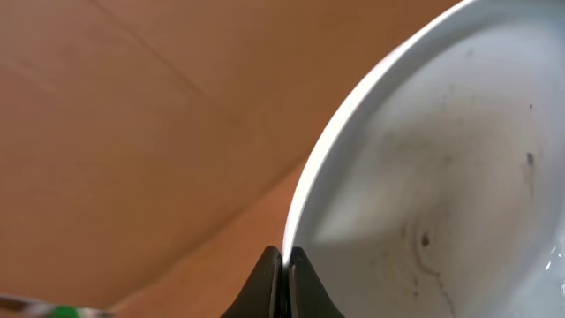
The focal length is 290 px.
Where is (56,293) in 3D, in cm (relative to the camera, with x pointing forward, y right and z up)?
(69.3, -55.4, -32.6)

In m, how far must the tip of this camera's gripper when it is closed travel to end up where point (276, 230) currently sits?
0.470

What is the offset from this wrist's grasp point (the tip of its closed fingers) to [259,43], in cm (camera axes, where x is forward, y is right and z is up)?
(36.9, -3.8, 22.3)

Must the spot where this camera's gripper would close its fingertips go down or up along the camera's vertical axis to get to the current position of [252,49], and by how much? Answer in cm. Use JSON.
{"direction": "up", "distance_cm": 21.5}

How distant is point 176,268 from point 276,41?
0.589m

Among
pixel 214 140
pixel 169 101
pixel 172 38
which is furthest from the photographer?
pixel 214 140

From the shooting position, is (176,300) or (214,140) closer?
(214,140)

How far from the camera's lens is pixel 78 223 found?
0.582 m

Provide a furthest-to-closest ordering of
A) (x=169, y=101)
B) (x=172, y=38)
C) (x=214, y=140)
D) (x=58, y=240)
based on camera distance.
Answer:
(x=58, y=240) → (x=214, y=140) → (x=169, y=101) → (x=172, y=38)

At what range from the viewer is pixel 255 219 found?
24.36 inches

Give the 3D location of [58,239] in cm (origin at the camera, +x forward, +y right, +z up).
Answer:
(59.5, -47.3, -16.7)

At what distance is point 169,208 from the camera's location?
0.617 m

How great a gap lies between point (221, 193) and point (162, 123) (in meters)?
0.202

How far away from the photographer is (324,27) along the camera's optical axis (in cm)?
47.6

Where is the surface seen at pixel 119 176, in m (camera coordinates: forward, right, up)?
(0.540, -0.311, -0.030)

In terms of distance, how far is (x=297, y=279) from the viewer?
7.1 cm

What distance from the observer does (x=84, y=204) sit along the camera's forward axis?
0.558 m

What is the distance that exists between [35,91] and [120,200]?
241 mm

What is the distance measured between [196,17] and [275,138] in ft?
0.843

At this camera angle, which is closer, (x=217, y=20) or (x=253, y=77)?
(x=217, y=20)

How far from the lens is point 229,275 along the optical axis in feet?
1.882

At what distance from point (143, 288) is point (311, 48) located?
2.416 ft

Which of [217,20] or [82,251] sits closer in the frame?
[217,20]

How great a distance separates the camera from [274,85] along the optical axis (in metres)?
0.512

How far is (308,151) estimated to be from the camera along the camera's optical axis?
0.621 metres

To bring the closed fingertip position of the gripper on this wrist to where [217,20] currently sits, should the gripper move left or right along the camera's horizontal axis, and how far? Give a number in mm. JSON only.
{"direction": "left", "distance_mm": 99}

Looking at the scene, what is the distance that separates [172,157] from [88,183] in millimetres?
162
